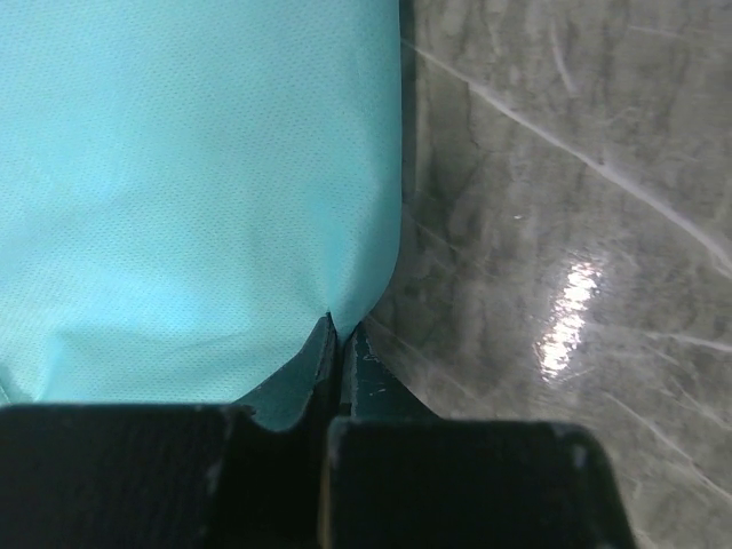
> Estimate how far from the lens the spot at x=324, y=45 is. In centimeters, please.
approx. 12.7 cm
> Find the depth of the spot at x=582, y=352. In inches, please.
approx. 5.4 in
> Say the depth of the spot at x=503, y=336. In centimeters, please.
approx. 14.2 cm
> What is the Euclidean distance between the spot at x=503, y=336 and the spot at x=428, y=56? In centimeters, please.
approx. 8.7 cm
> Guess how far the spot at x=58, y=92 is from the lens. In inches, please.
approx. 5.6 in
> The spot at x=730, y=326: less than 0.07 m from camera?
no
